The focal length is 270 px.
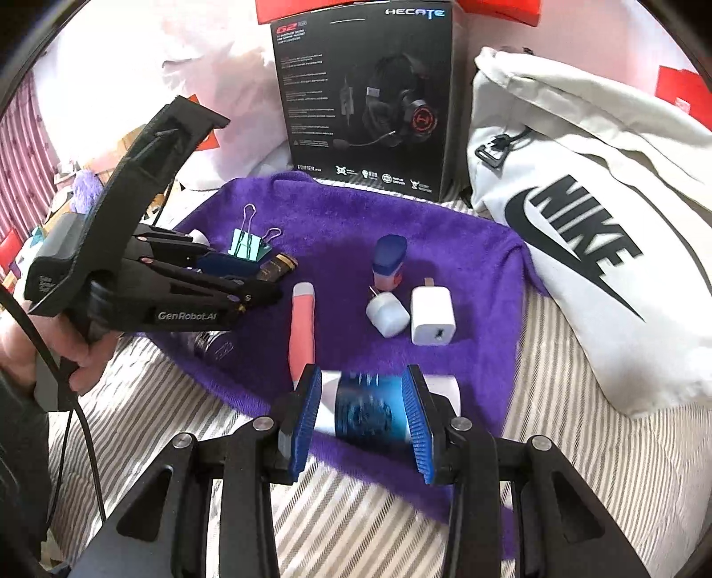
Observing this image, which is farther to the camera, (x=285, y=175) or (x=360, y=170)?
(x=360, y=170)

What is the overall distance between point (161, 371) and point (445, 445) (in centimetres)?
22.0

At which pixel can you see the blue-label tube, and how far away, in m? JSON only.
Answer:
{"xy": [370, 411], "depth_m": 0.122}

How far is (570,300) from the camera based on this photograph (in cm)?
15.9

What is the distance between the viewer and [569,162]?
0.14 m

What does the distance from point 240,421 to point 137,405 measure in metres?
0.10

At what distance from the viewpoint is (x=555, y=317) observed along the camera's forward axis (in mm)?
188

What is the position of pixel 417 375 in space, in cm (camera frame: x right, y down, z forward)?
(2.2, 3.0, 10.6)

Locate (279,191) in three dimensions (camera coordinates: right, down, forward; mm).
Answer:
(-90, -121, 274)

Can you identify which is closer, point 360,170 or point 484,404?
point 484,404

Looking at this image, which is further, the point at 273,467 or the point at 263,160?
the point at 263,160

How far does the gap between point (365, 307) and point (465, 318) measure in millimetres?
73

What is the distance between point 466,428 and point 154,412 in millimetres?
215

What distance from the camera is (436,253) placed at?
227 millimetres

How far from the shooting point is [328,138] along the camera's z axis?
0.29 metres

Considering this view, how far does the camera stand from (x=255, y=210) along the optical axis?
283 mm

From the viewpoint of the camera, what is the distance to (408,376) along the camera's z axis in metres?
0.11

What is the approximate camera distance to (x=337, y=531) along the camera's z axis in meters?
0.11
